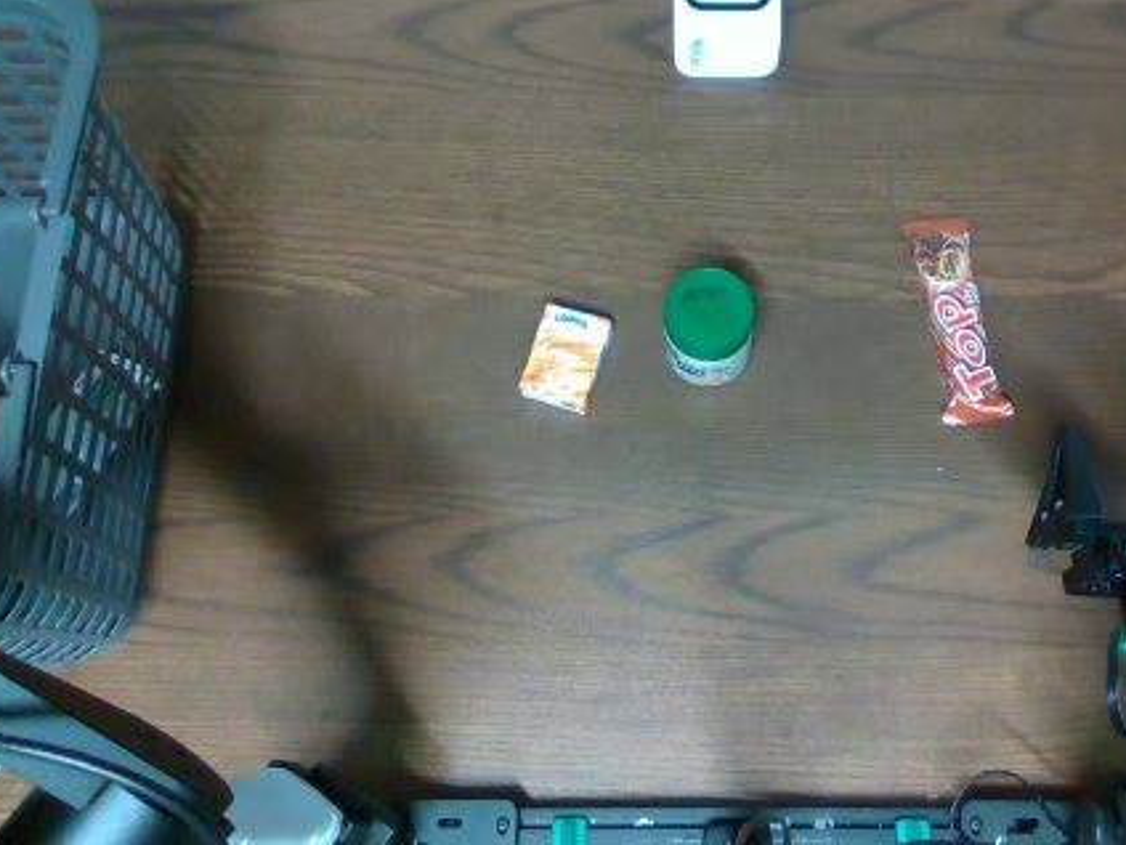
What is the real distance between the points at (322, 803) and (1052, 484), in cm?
47.0
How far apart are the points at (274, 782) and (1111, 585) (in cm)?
49.4
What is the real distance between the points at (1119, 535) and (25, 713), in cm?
54.8
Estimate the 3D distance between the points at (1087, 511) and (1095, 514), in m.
0.005
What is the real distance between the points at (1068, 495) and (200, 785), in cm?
48.2
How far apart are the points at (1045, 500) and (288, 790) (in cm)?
47.3
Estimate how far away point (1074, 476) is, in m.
0.713
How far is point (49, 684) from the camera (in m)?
0.451
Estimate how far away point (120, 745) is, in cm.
44.2
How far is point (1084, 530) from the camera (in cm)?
69.5
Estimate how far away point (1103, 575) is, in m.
0.705
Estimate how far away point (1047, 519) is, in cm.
74.5
